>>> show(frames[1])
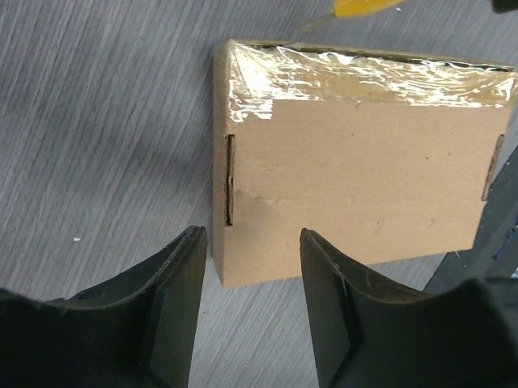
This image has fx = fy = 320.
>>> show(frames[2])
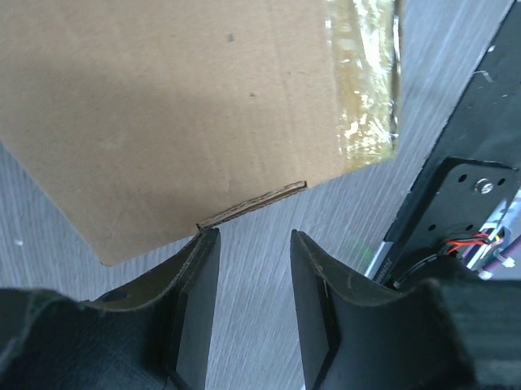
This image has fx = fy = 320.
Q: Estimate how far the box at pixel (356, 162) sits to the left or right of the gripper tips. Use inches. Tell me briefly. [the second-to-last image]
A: Probably 2.4 in right.
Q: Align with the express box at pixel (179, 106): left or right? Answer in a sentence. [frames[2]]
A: I'd say left.
